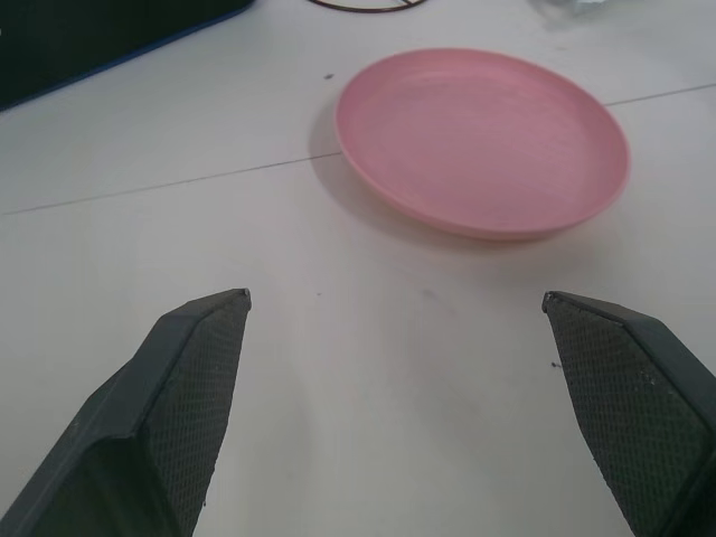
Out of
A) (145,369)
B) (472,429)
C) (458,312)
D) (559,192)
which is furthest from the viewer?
(559,192)

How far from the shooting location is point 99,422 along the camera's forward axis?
0.190 ft

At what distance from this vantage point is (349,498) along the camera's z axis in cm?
17.7

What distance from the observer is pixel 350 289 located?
0.24 metres

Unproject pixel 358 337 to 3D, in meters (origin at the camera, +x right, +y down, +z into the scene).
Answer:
(0.000, 0.034, 0.225)

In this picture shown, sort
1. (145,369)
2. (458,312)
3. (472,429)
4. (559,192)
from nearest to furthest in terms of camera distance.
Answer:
(145,369) < (472,429) < (458,312) < (559,192)

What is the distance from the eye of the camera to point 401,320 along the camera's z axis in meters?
0.23

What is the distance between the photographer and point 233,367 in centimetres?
9.3

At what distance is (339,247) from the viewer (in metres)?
0.26

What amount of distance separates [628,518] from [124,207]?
0.28 metres

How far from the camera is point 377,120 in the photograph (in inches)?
12.48

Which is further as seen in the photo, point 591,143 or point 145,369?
point 591,143

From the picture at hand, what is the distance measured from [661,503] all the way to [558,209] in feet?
0.79

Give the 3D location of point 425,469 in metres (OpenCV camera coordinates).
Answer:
(0.029, 0.085, 0.187)

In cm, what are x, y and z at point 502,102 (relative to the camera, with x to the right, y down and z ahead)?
(11.2, -13.0, 34.0)

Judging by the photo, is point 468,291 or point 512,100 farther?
point 512,100

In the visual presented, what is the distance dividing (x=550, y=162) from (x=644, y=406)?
0.875ft

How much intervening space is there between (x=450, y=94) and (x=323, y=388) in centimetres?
25.2

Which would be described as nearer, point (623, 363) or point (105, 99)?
point (623, 363)

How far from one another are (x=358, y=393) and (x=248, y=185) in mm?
154

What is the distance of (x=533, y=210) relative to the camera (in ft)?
0.90

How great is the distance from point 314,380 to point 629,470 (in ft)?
0.50

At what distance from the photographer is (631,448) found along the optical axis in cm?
7.1
